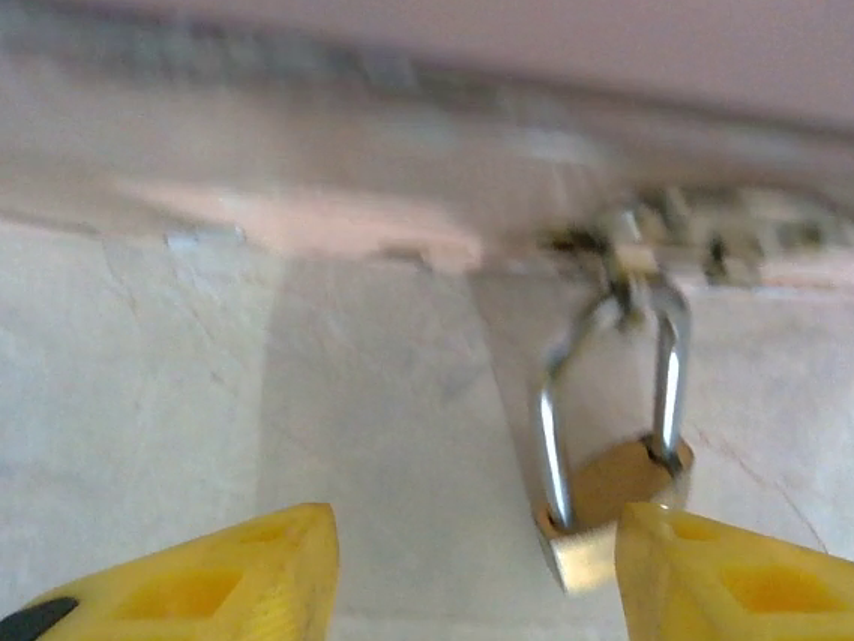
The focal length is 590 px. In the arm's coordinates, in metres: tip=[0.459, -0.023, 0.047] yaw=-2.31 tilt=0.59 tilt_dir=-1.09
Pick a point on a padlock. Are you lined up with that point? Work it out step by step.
Padlock: pixel (646, 469)
Spot straight below the gripper: (447, 501)
Offset right in the picture ≈ 0.040 m
Offset up in the picture ≈ 0.005 m
Picture right, in the arm's axes = (cos(yaw), sin(yaw)) = (cos(-2.31), sin(-2.31)) = (-0.674, -0.739)
Picture up, in the arm's axes = (-sin(yaw), cos(yaw)) = (0.739, -0.674)
Move = offset right * picture right + offset up * picture up = 0.040 * (-0.674, -0.739) + 0.005 * (0.739, -0.674) = (-0.023, -0.033) m
Target = tip + move = (0.459, -0.023) + (-0.023, -0.033) = (0.436, -0.056) m
Distance to move = sqrt((-0.023)^2 + (-0.033)^2) = 0.040 m
Lined up (within 0.02 m)? 0.040 >= 0.02, so no
